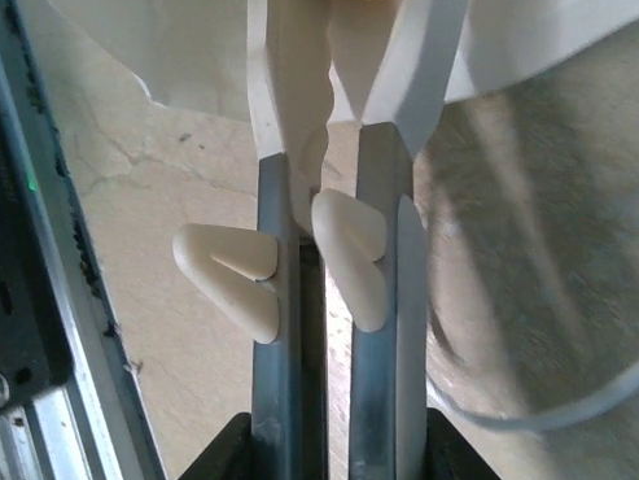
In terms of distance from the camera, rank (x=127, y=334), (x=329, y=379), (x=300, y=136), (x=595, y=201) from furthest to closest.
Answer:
(x=127, y=334) → (x=329, y=379) → (x=595, y=201) → (x=300, y=136)

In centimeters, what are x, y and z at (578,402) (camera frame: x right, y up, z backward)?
(7.1, -4.5, -13.6)

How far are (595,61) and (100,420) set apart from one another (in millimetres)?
220

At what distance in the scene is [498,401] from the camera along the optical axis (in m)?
0.144

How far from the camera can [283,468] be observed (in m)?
0.079

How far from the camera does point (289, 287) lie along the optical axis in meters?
0.088

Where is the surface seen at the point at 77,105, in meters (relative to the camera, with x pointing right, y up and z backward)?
(-0.103, 0.057, -0.220)

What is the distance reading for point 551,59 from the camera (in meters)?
0.143

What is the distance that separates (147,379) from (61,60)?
0.468ft

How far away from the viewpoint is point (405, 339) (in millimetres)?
82

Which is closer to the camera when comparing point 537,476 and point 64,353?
point 537,476

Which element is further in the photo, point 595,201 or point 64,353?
point 64,353

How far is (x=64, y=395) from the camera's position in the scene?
0.217 m

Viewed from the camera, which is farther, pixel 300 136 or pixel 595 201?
pixel 595 201

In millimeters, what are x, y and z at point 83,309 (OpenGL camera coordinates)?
(-102, -30, -220)

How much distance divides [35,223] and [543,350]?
212mm

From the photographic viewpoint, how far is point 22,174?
23.2 centimetres

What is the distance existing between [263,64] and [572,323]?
10.5 centimetres

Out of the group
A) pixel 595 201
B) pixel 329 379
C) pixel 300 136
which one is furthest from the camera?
pixel 329 379

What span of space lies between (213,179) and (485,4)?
0.107 meters

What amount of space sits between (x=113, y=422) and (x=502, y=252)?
169 millimetres

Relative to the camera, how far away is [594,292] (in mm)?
136

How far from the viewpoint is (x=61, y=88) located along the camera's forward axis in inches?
8.83
